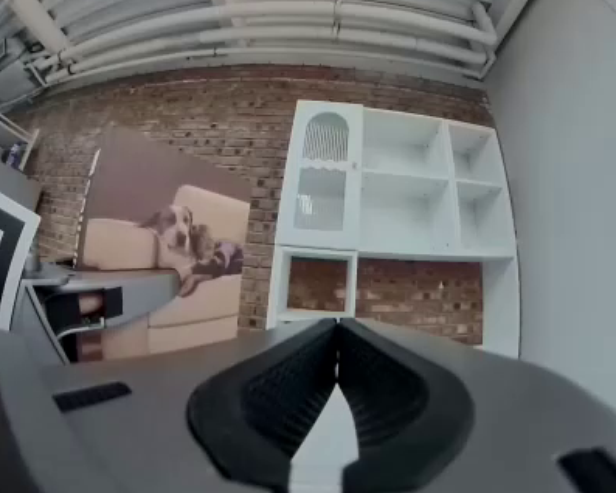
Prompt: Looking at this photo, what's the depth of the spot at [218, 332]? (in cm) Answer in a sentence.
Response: The distance from the camera to the spot at [218, 332] is 23.3 centimetres.

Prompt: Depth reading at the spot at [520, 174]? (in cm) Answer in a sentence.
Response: The camera sees the spot at [520, 174] at a depth of 101.7 centimetres.

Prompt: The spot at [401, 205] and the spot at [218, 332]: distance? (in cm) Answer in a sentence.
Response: Measured point to point, the spot at [401, 205] and the spot at [218, 332] are 104.8 centimetres apart.

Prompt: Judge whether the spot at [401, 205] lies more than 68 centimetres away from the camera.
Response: Yep.

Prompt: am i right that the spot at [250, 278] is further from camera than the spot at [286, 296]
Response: Yep.

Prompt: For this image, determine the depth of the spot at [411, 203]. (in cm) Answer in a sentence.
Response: The z-distance from the camera to the spot at [411, 203] is 107.5 centimetres.

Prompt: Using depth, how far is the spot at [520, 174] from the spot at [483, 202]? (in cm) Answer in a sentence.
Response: The spot at [520, 174] and the spot at [483, 202] are 42.9 centimetres apart.

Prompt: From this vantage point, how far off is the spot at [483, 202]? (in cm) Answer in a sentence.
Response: Seen from the camera, the spot at [483, 202] lies at a depth of 96.8 centimetres.

